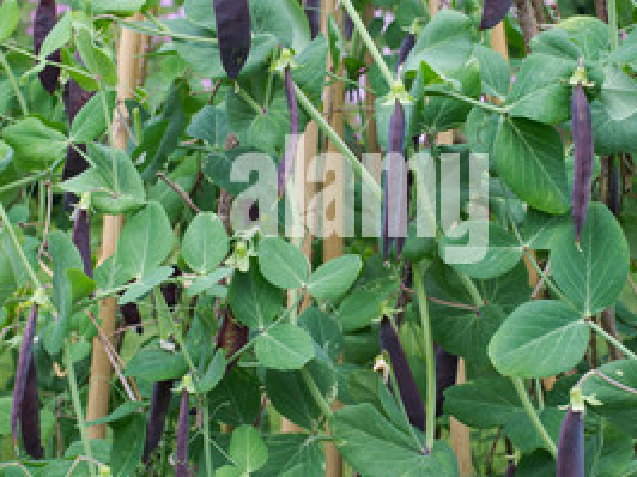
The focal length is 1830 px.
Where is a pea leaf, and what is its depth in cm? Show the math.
Position in the image: (590, 262)
Edges: (585, 315), (597, 204)
Size in the image = √((597 - 585)² + (315 - 204)²) = 112 px
True size ≈ 5.3 cm
Distance from the camera = focal length × true size / size in the image = 1830 × 5.3 / 112 = 86.6 cm
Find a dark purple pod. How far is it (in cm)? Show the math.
Position in the image: (396, 185)
Edges: (386, 257), (396, 99)
Size in the image = √((396 - 386)² + (257 - 99)²) = 158 px
True size ≈ 7.2 cm
Distance from the camera = focal length × true size / size in the image = 1830 × 7.2 / 158 = 83.4 cm
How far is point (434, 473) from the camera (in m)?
0.882
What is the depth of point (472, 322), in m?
0.940
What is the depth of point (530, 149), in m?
0.873
